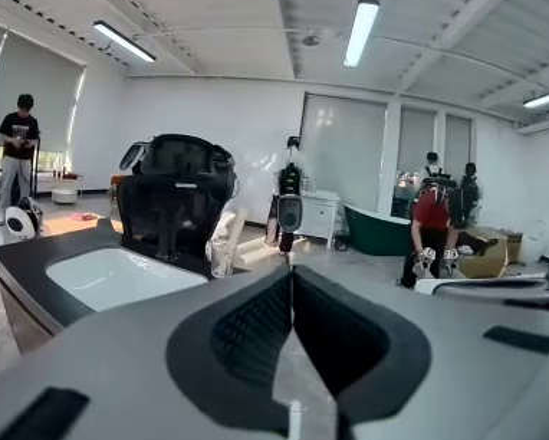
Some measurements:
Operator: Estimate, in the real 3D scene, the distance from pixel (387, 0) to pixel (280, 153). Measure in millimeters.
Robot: Roughly 2728mm in a straight line.
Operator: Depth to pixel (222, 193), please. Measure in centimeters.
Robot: Around 104.6cm.
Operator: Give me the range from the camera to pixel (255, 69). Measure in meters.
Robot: Maybe 3.174m.
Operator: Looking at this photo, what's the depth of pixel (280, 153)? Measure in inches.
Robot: Estimated at 141.7in.
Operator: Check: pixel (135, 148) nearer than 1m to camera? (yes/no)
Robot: no
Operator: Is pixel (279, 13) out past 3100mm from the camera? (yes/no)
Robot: no
